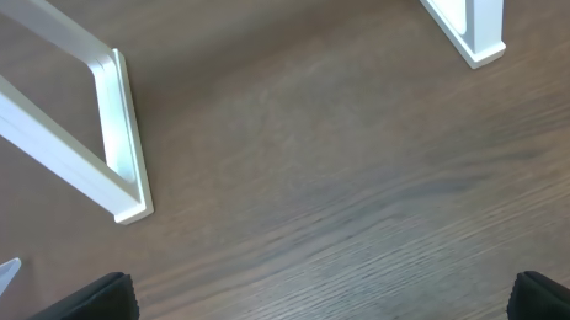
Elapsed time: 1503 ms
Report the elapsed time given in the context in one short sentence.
The elapsed time is 1503 ms.
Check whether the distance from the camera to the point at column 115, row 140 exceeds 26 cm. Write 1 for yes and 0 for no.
1
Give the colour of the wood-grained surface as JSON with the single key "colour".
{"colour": "brown"}
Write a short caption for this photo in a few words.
White frames on a wooden surface
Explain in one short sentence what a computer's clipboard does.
A clipboard temporarily holds copied or cut data so it can be pasted elsewhere.
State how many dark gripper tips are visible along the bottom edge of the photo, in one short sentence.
Two dark gripper tips are visible along the bottom edge.
